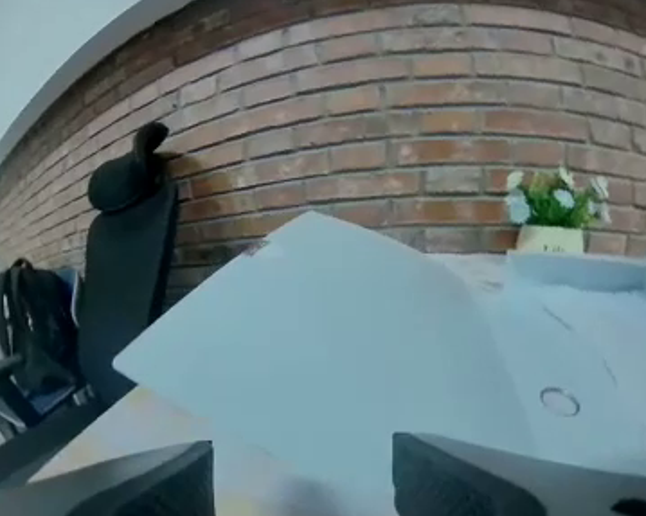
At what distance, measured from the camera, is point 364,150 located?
55.8cm

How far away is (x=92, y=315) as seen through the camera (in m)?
0.572

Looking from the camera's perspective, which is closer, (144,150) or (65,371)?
(144,150)

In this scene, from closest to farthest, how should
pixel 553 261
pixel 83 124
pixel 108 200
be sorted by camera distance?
pixel 553 261
pixel 108 200
pixel 83 124

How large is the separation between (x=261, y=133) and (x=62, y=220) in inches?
36.13

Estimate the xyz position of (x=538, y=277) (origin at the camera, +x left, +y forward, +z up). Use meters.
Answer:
(-0.294, 0.323, -0.016)

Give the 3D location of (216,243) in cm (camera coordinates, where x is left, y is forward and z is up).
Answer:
(27.3, 68.1, 4.3)

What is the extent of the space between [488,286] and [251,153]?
1.791ft

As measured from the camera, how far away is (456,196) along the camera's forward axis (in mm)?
533

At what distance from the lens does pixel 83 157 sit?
0.737m

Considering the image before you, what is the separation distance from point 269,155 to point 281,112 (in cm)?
9.8

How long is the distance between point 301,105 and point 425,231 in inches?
14.63

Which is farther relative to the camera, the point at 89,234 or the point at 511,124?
the point at 89,234

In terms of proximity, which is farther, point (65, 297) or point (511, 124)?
point (65, 297)

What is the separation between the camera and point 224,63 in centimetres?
58.0

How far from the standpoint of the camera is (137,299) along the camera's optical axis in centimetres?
45.4

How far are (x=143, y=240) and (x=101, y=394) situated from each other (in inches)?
19.26

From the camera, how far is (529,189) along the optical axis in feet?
1.380

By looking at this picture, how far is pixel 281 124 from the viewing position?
583 millimetres

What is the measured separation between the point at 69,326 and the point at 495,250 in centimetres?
131.5

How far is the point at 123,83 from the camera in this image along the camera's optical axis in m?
0.648

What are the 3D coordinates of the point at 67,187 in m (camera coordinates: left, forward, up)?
(0.935, 0.786, 0.308)

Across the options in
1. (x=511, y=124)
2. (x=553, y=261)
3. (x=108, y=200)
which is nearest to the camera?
(x=553, y=261)
